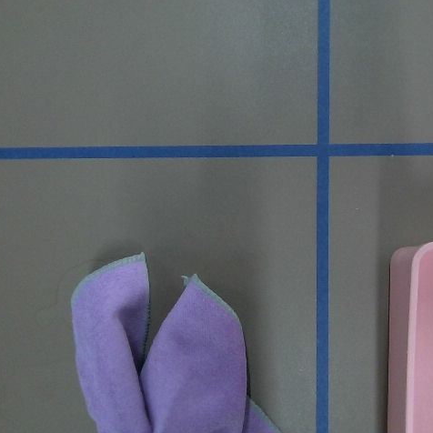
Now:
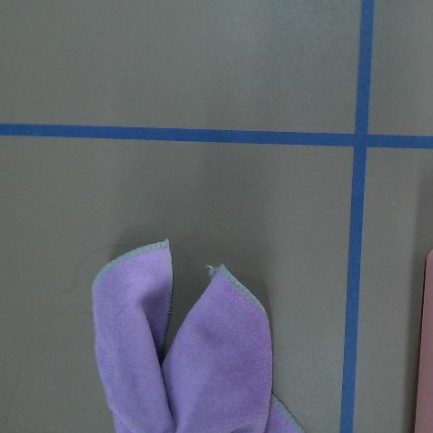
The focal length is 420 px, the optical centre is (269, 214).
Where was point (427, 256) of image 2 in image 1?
[390, 258]
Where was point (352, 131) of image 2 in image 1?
[315, 142]
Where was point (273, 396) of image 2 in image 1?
[249, 398]
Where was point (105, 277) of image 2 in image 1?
[83, 291]
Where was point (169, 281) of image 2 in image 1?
[146, 292]
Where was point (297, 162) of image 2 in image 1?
[263, 173]
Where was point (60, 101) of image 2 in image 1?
[37, 125]
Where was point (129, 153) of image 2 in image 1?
[104, 171]
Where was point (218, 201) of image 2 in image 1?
[191, 214]
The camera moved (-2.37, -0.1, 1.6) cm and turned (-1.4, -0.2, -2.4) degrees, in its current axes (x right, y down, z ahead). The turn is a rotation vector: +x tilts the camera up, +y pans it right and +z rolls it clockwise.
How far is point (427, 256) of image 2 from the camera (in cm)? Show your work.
Same point in image 1: (390, 258)
Lens distortion: small
Corrected for the turn = (390, 258) rotated by (1.4, 0.2, 2.4) degrees = (390, 253)
Parallax in x = 390 - 427 = -37 px
Pixels from centre = 390 - 269 = 121 px
Depth = (focal length * move right - pixels from centre * move ahead) / parallax = (420 * (-2.37) - 121 * 1.6) / (-37) = (-995.4 - 193.6) / (-37) = -1189 / (-37) = 32.1 cm
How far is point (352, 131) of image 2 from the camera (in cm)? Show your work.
Same point in image 1: (315, 142)
Lens distortion: small
Corrected for the turn = (315, 142) rotated by (1.4, 0.2, 2.4) degrees = (320, 133)
Parallax in x = 320 - 352 = -32 px
Pixels from centre = 320 - 269 = 51 px
Depth = (focal length * move right - pixels from centre * move ahead) / parallax = (420 * (-2.37) - 51 * 1.6) / (-32) = (-995.4 - 81.6) / (-32) = -1077 / (-32) = 33.7 cm
